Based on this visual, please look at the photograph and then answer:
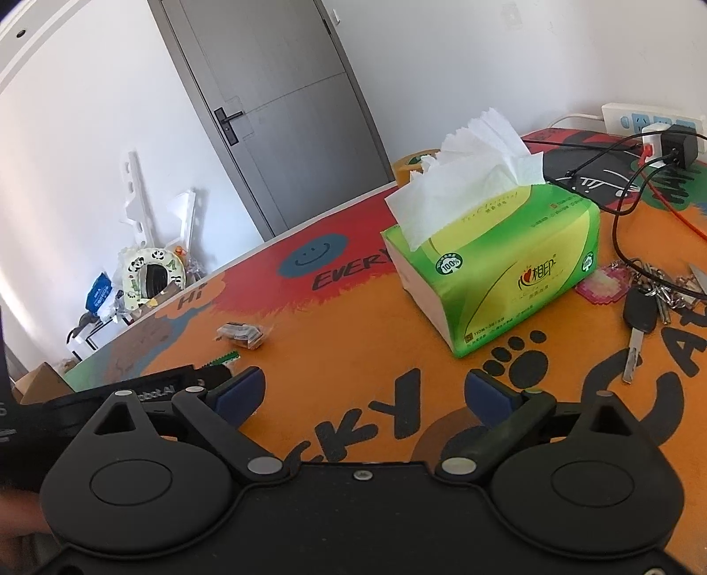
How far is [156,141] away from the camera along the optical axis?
1.40 meters

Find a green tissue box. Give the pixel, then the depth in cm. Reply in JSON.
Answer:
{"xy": [499, 270], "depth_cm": 16.8}

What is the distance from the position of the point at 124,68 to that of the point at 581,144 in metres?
2.06

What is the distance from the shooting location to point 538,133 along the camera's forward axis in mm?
489

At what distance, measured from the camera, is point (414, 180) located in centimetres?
20.3

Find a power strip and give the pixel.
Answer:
[650,122]

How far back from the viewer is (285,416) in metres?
0.21

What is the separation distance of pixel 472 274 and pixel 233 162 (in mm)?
1769

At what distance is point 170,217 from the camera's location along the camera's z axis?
161.0 centimetres

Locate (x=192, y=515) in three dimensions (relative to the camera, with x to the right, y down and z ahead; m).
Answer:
(-0.028, 0.036, 0.039)

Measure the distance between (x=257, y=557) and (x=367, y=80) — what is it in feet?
5.76

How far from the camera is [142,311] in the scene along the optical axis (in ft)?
4.85

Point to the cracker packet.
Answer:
[223, 358]

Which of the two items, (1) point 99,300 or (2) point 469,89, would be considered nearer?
(2) point 469,89

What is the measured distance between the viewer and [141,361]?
362 mm

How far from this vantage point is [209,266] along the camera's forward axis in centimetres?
182.2

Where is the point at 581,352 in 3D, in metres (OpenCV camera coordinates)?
(0.129, 0.036, 0.162)

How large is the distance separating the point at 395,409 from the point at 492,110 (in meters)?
0.21

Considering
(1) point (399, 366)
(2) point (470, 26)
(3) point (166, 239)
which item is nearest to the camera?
(1) point (399, 366)

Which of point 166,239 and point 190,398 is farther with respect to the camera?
point 166,239
